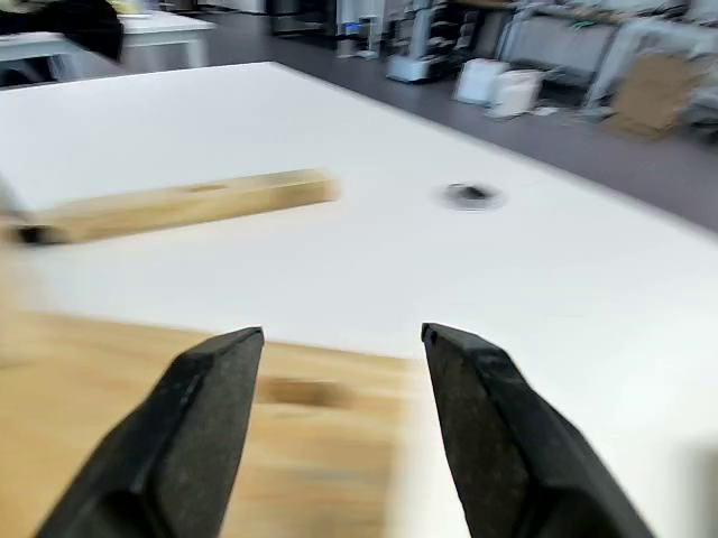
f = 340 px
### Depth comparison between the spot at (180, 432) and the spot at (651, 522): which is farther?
the spot at (651, 522)

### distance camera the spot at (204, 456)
2.5 inches

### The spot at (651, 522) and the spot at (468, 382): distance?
5.2 inches

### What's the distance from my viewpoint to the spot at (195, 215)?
10.6 inches

